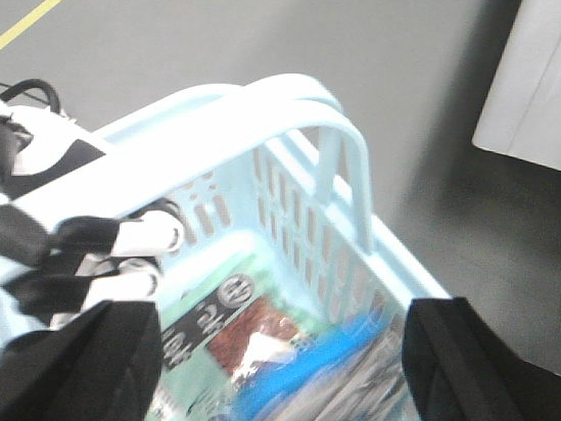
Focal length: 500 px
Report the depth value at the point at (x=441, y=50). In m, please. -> About 1.5 m
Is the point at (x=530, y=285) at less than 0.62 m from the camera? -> No
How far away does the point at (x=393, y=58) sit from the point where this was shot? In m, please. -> About 1.5 m
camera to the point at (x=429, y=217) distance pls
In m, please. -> About 1.2 m
